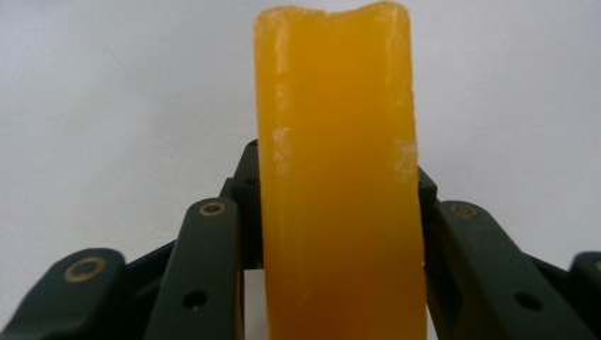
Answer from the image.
Seen from the camera, pixel [72, 208] lies at a depth of 121 mm.
In camera coordinates, pixel [114, 126] has a depth of 123 mm.
The range from the camera to pixel [107, 121] is 123 mm.
The distance separating pixel [107, 121] and pixel [67, 172] is roughly 26 mm.
Seen from the camera, pixel [16, 84] lies at a depth of 123 mm.
The distance between the lens and pixel [209, 19] is 124 mm.
Pixel [67, 172] is at a depth of 122 mm.
